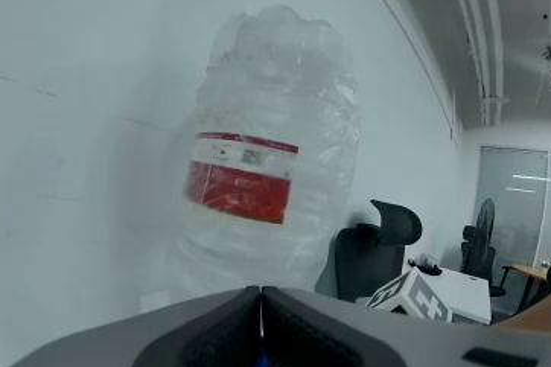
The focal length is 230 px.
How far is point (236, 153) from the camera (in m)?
0.266
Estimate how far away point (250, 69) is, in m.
0.254
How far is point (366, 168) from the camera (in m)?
0.851
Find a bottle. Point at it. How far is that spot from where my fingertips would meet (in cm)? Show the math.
Where the fingertips would meet: at (272, 280), depth ≈ 11.0 cm
Bottle: at (264, 171), depth ≈ 26.0 cm
Forward = object depth - fingertip depth = 26.0 - 11.0 = 15.0 cm
Right of the fingertips ≈ 0.1 cm
Down from the fingertips ≈ -5.8 cm
Total distance = √(forward² + right² + down²) = √(15.0² + 0.1² + (-5.8)²) = 16.1 cm
